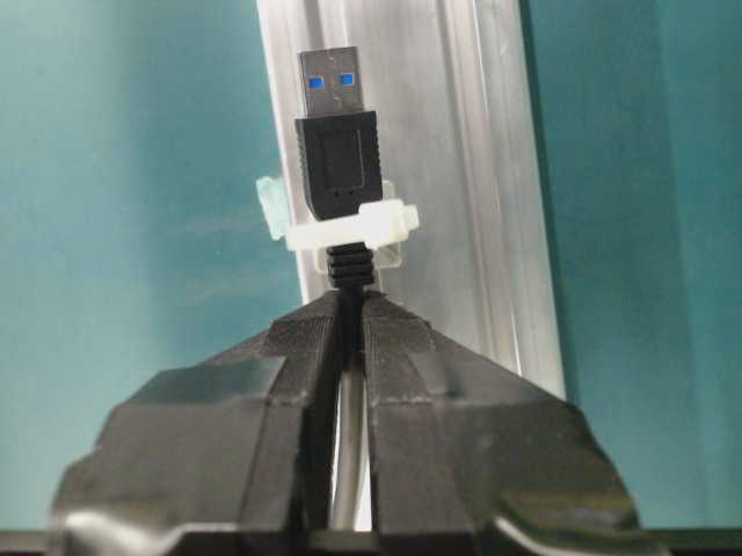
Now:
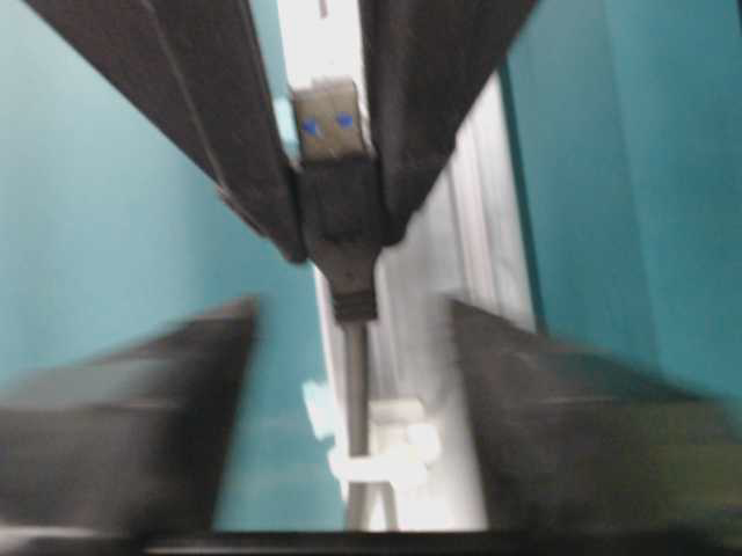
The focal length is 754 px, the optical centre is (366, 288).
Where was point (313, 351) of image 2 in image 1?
[266, 139]
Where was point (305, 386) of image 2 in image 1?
[259, 182]
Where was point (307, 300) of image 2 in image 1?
[257, 78]
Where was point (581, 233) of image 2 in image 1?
out of view
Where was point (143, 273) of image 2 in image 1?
[59, 47]
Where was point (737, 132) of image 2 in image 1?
out of view
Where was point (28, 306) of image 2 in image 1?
out of view
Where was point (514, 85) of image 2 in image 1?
out of view
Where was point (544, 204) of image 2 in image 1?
out of view
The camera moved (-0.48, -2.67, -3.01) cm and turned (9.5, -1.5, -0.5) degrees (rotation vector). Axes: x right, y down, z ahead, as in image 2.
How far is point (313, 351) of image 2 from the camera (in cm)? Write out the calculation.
Match in image 1: (266, 139)
Lens distortion: small
Without the rotation = (266, 139) rotated by (-9.5, 1.5, 0.5) degrees = (288, 265)
Parallax in y = 265 − 351 = -86 px
Pixels from centre = 265 − 288 = -23 px
Depth = (focal length × move down − pixels from centre × move ahead) / parallax = (754 × (-2.67) − (-23) × (-3.01)) / (-86) = (-2013.18 − 69.23) / (-86) = -2082.41 / (-86) = 24.2 cm
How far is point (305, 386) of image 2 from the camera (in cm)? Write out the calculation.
Match in image 1: (259, 182)
Lens distortion: small
Without the rotation = (259, 182) rotated by (-9.5, 1.5, 0.5) degrees = (280, 307)
Parallax in y = 307 − 386 = -79 px
Pixels from centre = 307 − 288 = 19 px
Depth = (focal length × move down − pixels from centre × move ahead) / parallax = (754 × (-2.67) − 19 × (-3.01)) / (-79) = (-2013.18 − (-57.19)) / (-79) = -1955.99 / (-79) = 24.8 cm
